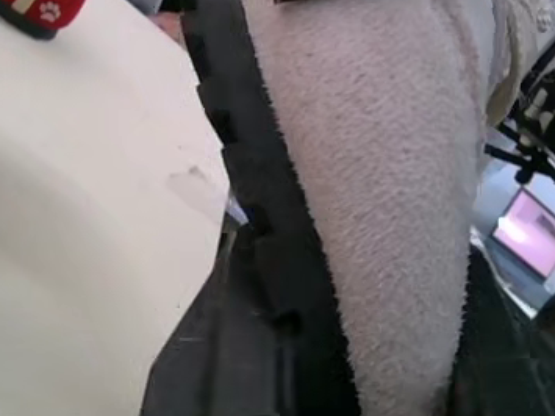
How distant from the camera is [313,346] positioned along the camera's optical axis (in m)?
0.064

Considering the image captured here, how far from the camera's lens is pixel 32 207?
35.0 centimetres

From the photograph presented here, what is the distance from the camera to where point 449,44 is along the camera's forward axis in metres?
0.070

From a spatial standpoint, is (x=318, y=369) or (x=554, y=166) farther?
(x=554, y=166)

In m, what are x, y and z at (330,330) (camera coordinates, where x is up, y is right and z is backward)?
(-0.013, 0.005, -0.064)

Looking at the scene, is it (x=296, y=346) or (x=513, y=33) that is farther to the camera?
(x=513, y=33)

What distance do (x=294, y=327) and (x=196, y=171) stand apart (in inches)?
18.97

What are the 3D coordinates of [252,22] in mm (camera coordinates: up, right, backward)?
(22, -3, -73)

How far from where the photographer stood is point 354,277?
0.203 ft

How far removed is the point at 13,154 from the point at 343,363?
0.351 m

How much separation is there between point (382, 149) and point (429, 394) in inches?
0.97

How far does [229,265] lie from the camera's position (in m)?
0.075

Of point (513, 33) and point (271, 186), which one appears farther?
point (513, 33)

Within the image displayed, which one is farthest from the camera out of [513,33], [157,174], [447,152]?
[157,174]

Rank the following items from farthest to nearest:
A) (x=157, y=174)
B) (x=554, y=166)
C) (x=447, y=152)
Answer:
(x=157, y=174)
(x=554, y=166)
(x=447, y=152)

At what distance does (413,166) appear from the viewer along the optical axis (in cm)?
6.1

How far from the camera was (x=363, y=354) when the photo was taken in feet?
0.203

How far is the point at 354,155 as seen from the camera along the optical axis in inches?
2.45

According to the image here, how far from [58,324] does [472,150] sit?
0.281 meters

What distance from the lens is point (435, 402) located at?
6.1 cm

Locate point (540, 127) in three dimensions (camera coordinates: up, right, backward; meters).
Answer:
(0.039, 0.125, -0.290)

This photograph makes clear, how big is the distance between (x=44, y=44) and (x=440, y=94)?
1.599 feet
